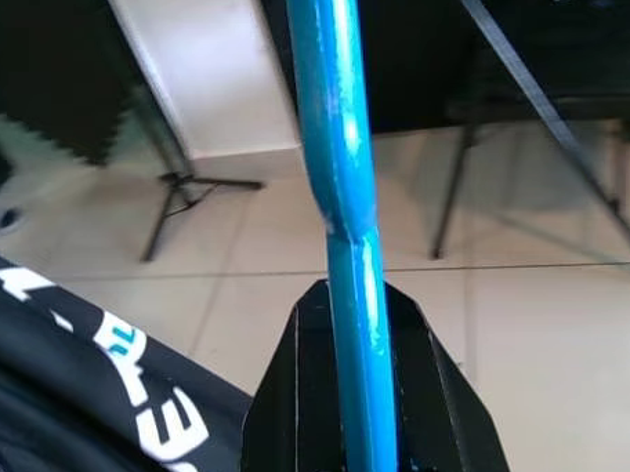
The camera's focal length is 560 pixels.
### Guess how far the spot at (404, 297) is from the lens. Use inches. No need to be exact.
4

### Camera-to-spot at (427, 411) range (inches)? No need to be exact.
3

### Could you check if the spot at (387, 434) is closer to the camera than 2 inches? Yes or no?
No.

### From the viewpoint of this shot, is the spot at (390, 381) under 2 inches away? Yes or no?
No.

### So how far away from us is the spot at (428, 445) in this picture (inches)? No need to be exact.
3

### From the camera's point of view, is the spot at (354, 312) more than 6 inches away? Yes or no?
No.

